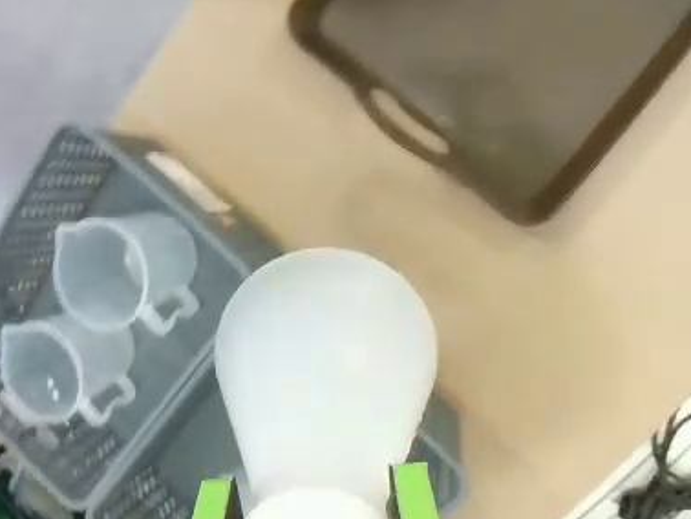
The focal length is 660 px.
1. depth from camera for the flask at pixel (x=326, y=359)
Depth: 0.188 m.
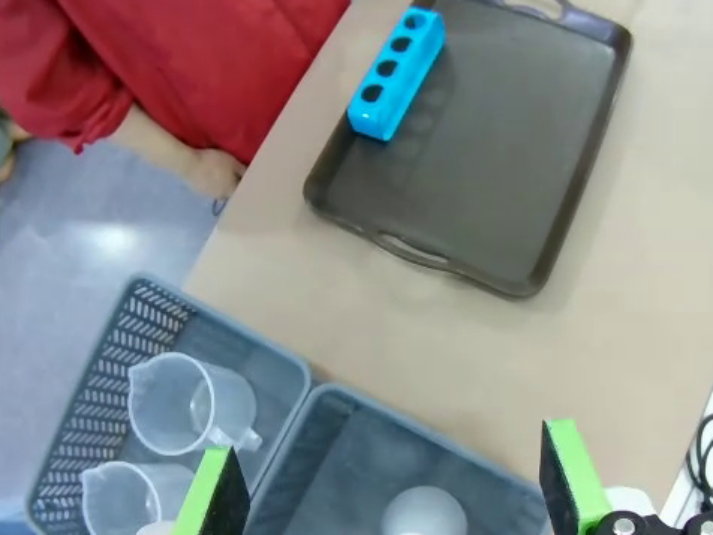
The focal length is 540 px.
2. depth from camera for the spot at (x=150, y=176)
Depth: 1.889 m.
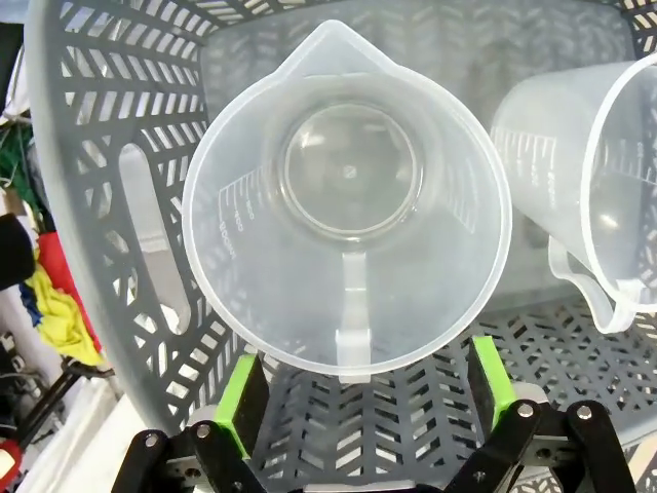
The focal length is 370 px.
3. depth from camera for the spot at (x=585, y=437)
Depth: 0.072 m.
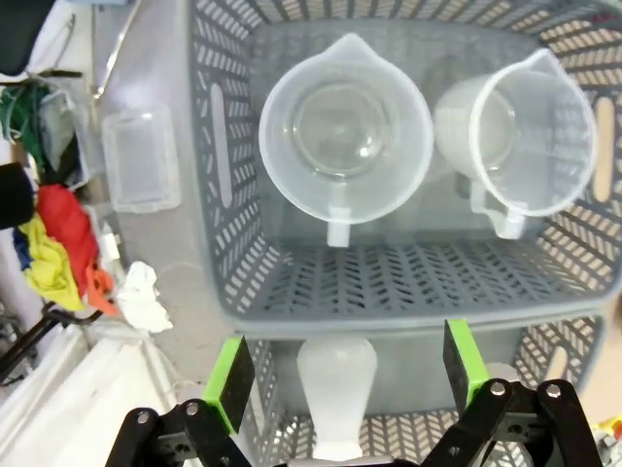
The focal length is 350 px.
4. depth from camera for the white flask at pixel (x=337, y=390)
Depth: 0.291 m.
